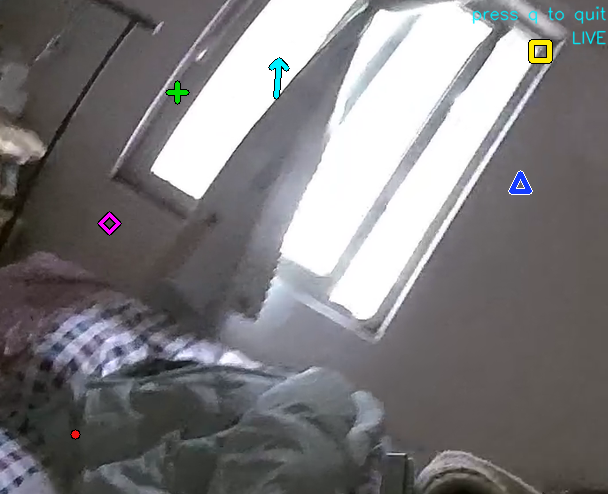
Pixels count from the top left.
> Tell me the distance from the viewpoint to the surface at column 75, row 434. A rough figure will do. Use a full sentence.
As far as I can tell, the surface at column 75, row 434 is 0.9 m from the camera.
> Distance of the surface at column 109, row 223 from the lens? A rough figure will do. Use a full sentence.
Relative to the camera, the surface at column 109, row 223 sits at a depth of 1.6 m.
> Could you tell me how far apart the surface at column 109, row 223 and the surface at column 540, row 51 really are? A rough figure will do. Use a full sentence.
In the real scene, the surface at column 109, row 223 and the surface at column 540, row 51 are separated by 1.5 m, point to point.
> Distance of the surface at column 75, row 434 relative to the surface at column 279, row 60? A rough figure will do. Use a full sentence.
The real-world distance between the surface at column 279, row 60 and the surface at column 75, row 434 is approximately 1.2 m.
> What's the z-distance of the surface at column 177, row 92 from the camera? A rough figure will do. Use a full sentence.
The depth of the surface at column 177, row 92 is 1.7 m.
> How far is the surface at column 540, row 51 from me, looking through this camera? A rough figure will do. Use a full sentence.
The camera sees the surface at column 540, row 51 at a depth of 1.7 m.
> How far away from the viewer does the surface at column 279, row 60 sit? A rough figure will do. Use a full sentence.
As far as I can tell, the surface at column 279, row 60 is 1.7 m from the camera.
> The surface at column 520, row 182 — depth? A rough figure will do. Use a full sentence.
The distance from the camera to the surface at column 520, row 182 comes out to 1.6 m.
